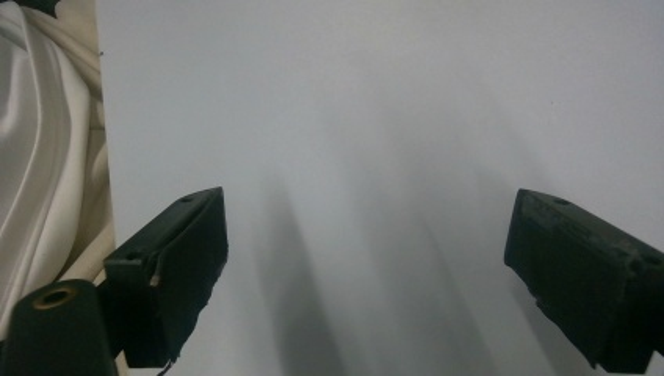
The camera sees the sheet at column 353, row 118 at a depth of 150 millimetres.
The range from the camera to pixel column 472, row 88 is 152 millimetres.
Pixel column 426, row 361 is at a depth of 111 millimetres.
